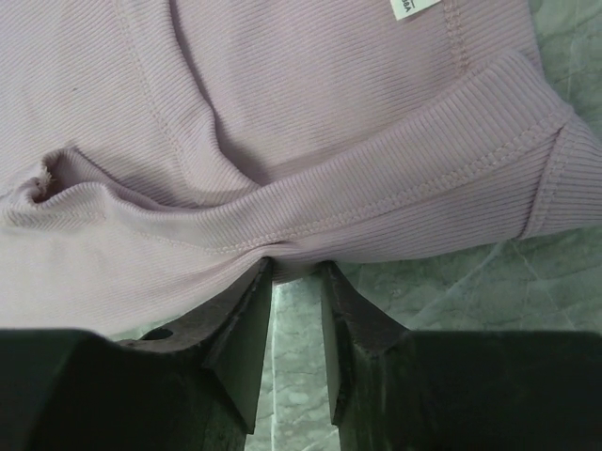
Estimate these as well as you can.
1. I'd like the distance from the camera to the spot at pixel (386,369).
43 mm.
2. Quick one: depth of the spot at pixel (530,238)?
Estimated at 126 mm.
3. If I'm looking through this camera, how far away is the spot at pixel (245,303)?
Looks like 98 mm.
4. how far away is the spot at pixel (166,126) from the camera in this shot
Approximately 153 mm.
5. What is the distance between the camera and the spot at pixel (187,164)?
152 mm.
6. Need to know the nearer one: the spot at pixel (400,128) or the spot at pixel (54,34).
The spot at pixel (400,128), I think.
